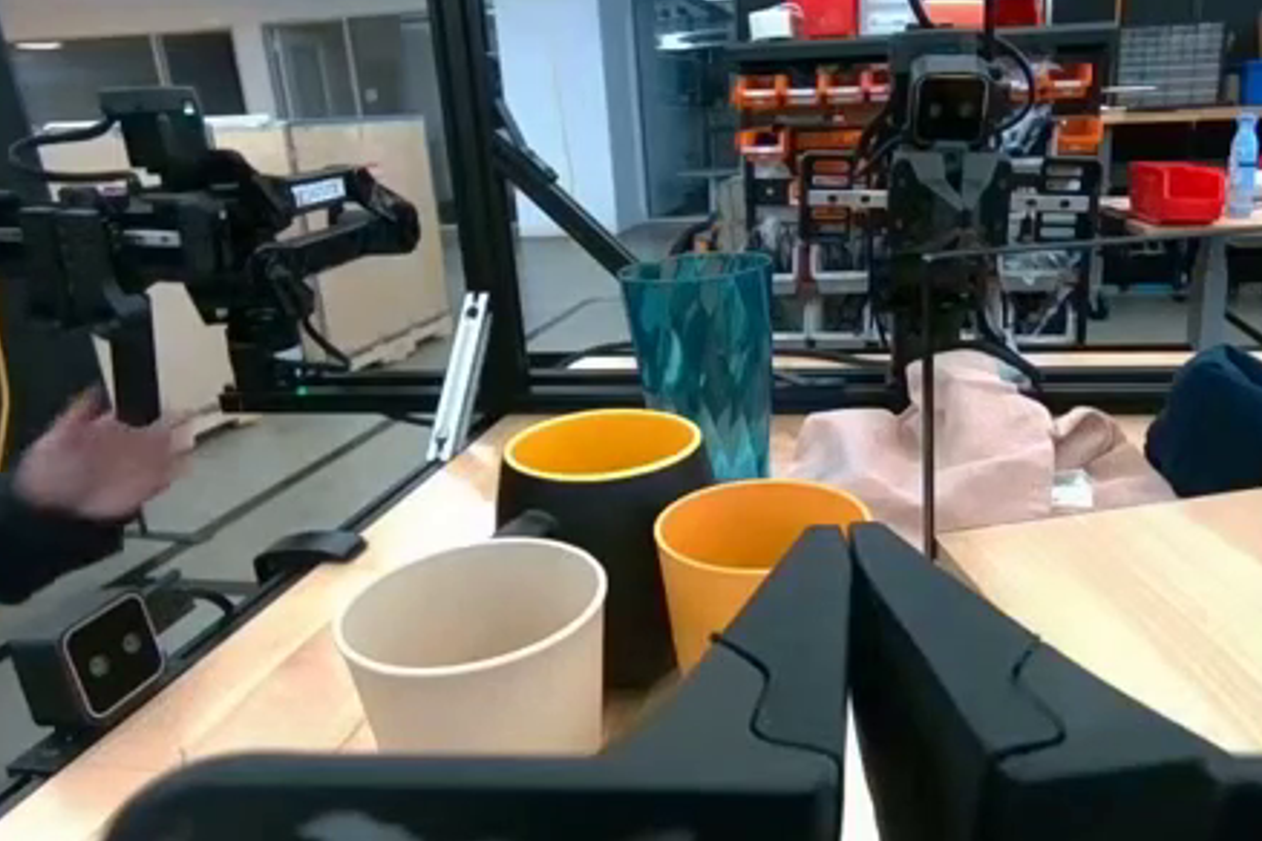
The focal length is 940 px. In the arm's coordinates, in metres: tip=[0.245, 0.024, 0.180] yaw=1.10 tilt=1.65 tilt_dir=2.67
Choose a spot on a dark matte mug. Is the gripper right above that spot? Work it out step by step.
Dark matte mug: pixel (603, 444)
Going straight down, the gripper lands: below the picture
Gap right in the picture: about -0.085 m
Gap up in the picture: about 0.320 m
Picture right, in the arm's axes = (cos(yaw), sin(yaw)) = (cos(1.10), sin(1.10)) = (0.454, 0.891)
Picture up, in the arm's axes = (-sin(yaw), cos(yaw)) = (-0.891, 0.454)
Move = gap right * picture right + gap up * picture up = -0.085 * (0.454, 0.891) + 0.320 * (-0.891, 0.454) = (-0.324, 0.070) m
Goal = tip + move = (0.245, 0.024) + (-0.324, 0.070) = (-0.079, 0.094) m
Length of the move = sqrt((-0.324)^2 + 0.070^2) = 0.331 m
Lined up (within 0.02 m)? 0.331 >= 0.02, so no
